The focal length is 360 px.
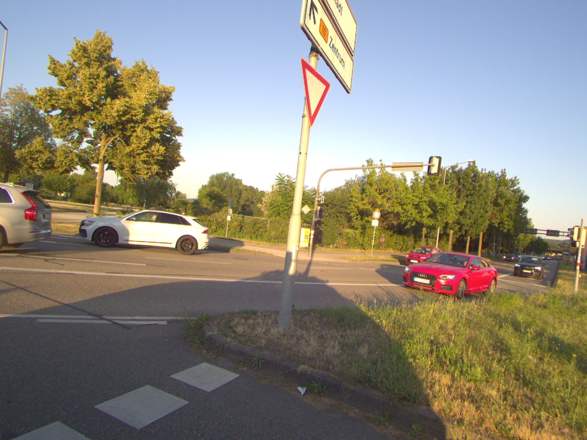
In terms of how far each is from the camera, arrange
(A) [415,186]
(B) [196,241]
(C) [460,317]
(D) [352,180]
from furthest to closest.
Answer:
1. (D) [352,180]
2. (A) [415,186]
3. (B) [196,241]
4. (C) [460,317]

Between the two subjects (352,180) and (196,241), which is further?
(352,180)

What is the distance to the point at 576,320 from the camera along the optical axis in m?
7.89

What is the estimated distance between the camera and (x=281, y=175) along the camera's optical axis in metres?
32.8

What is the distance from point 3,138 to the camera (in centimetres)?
2672

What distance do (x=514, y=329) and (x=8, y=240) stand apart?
1143cm

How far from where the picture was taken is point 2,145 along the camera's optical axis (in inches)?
1028

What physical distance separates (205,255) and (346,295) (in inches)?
349

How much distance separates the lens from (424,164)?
1886cm

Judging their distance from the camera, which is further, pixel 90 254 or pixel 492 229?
pixel 492 229

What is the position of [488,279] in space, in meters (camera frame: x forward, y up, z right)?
(12.35, -2.00, 6.83)

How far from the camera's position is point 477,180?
38.9 m

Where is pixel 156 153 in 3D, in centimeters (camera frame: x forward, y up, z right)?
(1966, 342, -726)

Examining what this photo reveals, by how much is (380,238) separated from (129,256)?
2953cm

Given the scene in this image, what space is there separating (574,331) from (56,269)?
35.3 feet

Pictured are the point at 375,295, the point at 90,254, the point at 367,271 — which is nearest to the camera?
the point at 375,295

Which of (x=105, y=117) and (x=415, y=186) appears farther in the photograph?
(x=415, y=186)

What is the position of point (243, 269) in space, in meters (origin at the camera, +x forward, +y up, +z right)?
(12.67, -1.66, -1.75)

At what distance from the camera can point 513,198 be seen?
5196 centimetres

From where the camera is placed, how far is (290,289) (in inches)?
364

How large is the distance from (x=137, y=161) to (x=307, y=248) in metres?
13.0

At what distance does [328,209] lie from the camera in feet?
107

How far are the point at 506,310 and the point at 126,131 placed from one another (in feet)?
61.4
